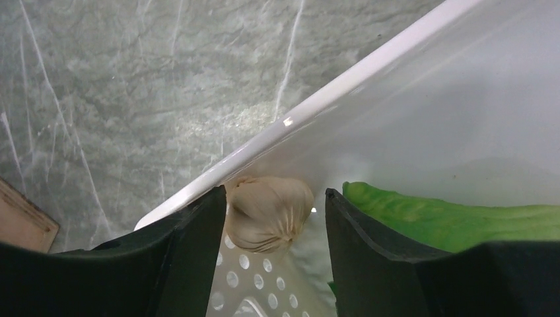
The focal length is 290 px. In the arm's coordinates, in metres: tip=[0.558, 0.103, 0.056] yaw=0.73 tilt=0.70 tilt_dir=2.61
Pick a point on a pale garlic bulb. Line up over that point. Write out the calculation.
Pale garlic bulb: at (271, 201)
Spot straight below the gripper: (275, 191)
Error right in the image ~ -0.001 m
Error up in the image ~ -0.004 m
Image right, in the arm's axes = (cos(yaw), sin(yaw)) = (cos(0.73), sin(0.73)) = (0.745, 0.667)
Image up, in the arm's axes = (-sin(yaw), cos(yaw)) = (-0.667, 0.745)
Move = error right * image right + error up * image up = -0.001 * (0.745, 0.667) + (-0.004) * (-0.667, 0.745) = (0.002, -0.004) m
New position = tip + move = (0.558, 0.103) + (0.002, -0.004) = (0.560, 0.099) m
Length of the move = sqrt(0.002**2 + (-0.004)**2) = 0.004 m
Lined up before moving (within 0.02 m)? 0.004 < 0.02, so yes
